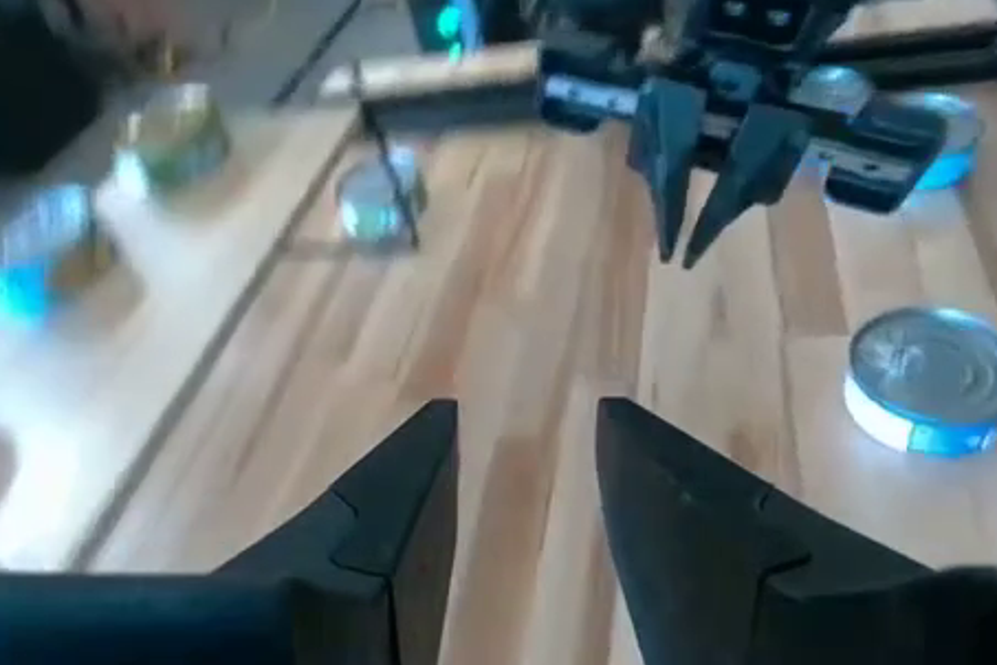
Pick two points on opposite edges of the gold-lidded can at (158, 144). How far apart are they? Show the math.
True size ≈ 8.3 cm
Edges: (115, 165), (221, 115)
Size in pixels = √((221 - 115)² + (165 - 115)²) = 117 px
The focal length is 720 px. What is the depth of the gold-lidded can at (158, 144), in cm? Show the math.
Distance = focal length · true size / size in pixels = 720 · 8.3 / 117 = 51.1 cm
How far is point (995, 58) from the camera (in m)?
0.610
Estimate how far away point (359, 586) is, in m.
0.053
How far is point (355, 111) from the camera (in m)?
0.539
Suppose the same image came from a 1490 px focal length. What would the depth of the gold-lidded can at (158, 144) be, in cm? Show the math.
Distance = focal length · true size / size in pixels = 1490 · 8.3 / 117 = 105.7 cm
